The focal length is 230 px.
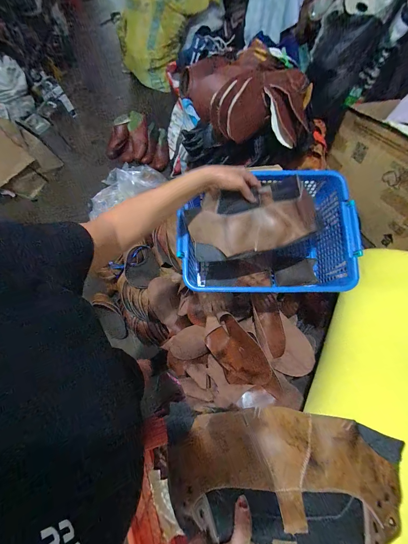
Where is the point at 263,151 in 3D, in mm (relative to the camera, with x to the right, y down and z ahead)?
(212, -430, 836)

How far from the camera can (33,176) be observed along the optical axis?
1463 millimetres

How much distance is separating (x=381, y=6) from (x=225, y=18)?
1477 millimetres

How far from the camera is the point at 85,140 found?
61.88 inches

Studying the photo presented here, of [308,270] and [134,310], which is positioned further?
[134,310]

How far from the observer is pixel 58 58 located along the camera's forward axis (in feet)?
5.128

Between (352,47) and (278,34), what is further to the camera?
(278,34)

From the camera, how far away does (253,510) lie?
29.7cm

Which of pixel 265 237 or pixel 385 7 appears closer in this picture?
pixel 265 237

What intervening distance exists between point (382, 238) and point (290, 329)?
0.542m

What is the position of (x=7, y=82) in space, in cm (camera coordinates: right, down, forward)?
(-116.5, -112.1, 139.1)

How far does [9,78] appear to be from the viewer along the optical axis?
137.8 centimetres

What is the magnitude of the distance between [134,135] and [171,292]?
41.73 inches

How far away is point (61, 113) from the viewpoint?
1498mm

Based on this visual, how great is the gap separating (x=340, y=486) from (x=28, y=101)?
213.1cm

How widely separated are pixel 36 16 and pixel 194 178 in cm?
198.1

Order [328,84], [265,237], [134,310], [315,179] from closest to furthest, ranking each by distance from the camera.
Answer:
1. [265,237]
2. [315,179]
3. [328,84]
4. [134,310]

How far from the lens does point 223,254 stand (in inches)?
21.64

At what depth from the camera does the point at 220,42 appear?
1135 mm

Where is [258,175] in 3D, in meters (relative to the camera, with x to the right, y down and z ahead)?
(0.137, -0.242, 0.587)

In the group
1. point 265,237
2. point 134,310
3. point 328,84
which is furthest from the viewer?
point 134,310

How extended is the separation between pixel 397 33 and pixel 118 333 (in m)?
1.591

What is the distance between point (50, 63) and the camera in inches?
61.72
